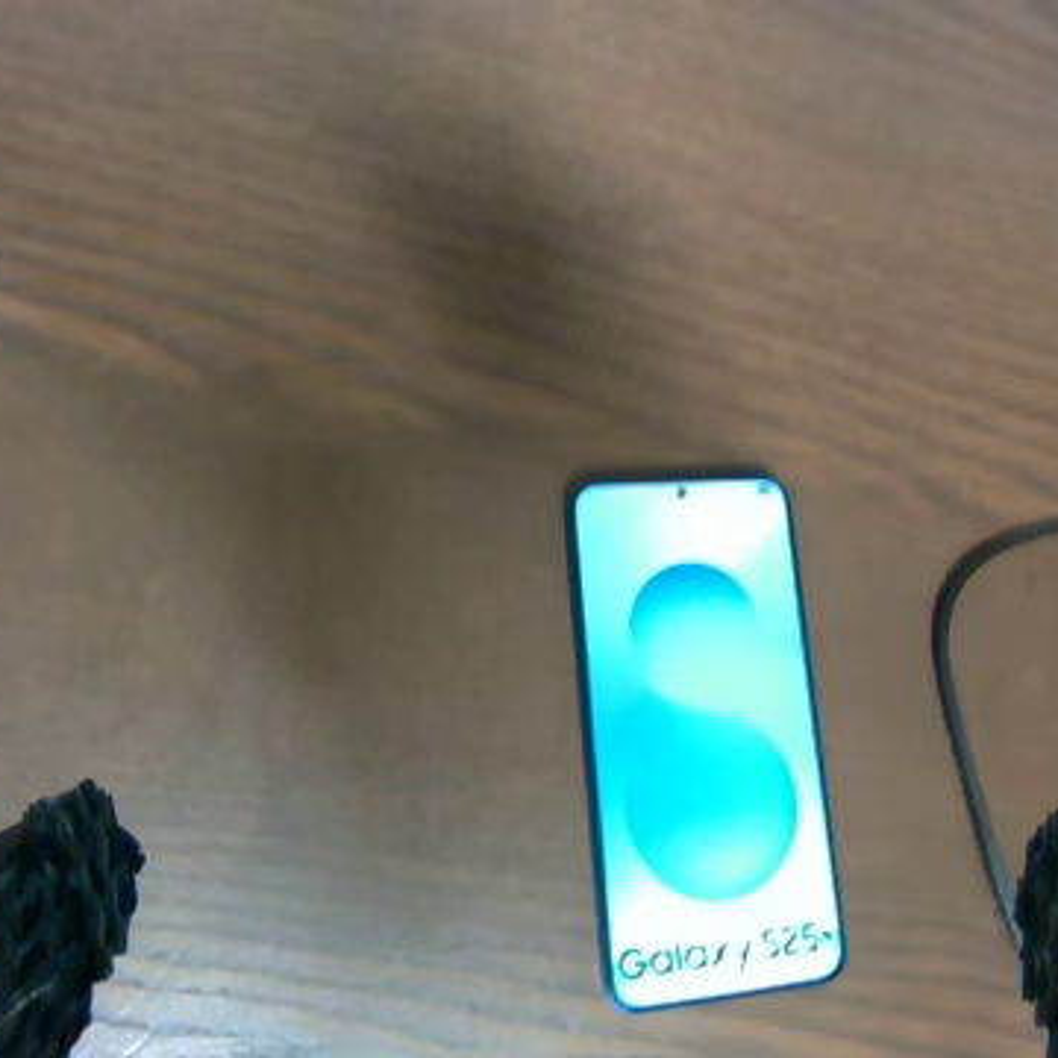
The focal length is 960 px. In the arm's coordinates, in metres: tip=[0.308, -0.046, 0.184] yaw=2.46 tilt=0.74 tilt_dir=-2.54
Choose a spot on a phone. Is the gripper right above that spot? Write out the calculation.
Phone: pixel (706, 789)
Going straight down, the gripper lands at: (402, 808)
Error right in the image ≈ 0.089 m
Error up in the image ≈ 0.006 m
Image right, in the arm's axes = (cos(yaw), sin(yaw)) = (cos(2.46), sin(2.46)) = (-0.777, 0.630)
Image up, in the arm's axes = (-sin(yaw), cos(yaw)) = (-0.630, -0.777)
Move = error right × image right + error up × image up = 0.089 × (-0.777, 0.630) + 0.006 × (-0.630, -0.777) = (-0.073, 0.051) m
New position = tip + move = (0.308, -0.046) + (-0.073, 0.051) = (0.235, 0.005) m
Length of the move = √((-0.073)² + 0.051²) = 0.089 m
Lined up (within 0.02 m)? 0.089 ≥ 0.02, so no
